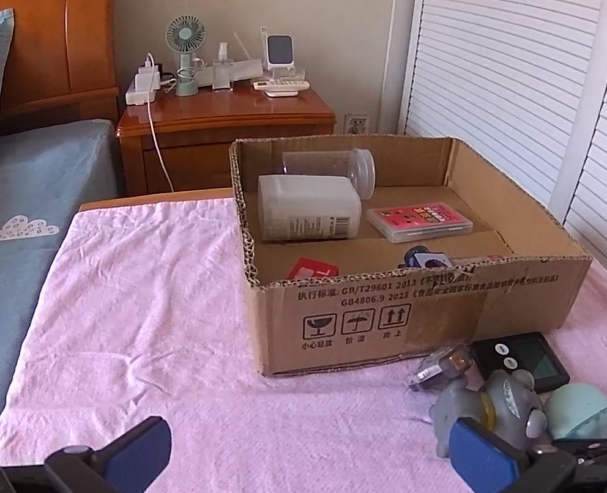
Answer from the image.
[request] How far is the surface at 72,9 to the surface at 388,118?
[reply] 99.8 cm
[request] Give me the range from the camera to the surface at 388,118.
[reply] 143.4 cm
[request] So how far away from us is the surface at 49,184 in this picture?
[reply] 71.9 cm
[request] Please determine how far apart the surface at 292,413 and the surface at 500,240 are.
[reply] 26.7 cm
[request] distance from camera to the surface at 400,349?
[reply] 29.6 cm
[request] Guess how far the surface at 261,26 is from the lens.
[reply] 120.7 cm
